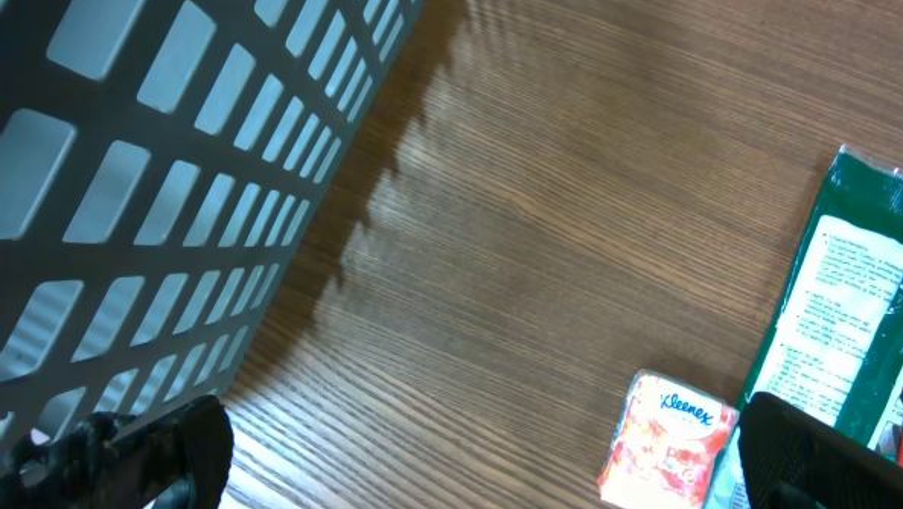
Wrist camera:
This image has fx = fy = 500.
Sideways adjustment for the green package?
Looks like 21.8 centimetres right.
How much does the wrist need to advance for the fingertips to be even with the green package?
16.2 centimetres or so.
